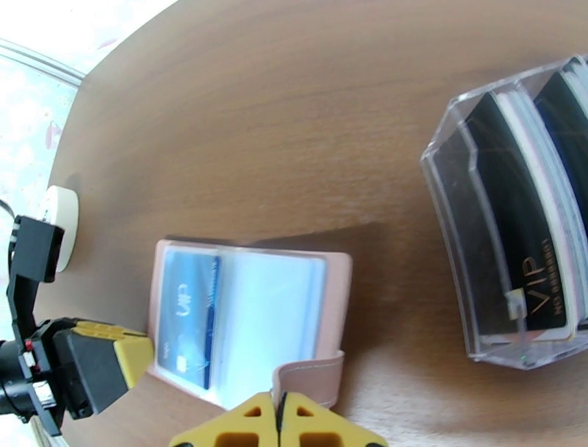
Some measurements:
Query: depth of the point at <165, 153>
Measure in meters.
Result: Somewhere near 0.244 meters.
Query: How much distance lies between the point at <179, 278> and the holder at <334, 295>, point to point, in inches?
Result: approx 4.2 inches
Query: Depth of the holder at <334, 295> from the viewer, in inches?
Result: Roughly 5.8 inches.
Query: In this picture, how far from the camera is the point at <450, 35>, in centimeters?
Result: 14.2 centimeters.
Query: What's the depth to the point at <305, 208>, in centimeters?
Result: 17.4 centimeters.
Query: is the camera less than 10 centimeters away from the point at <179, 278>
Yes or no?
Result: no
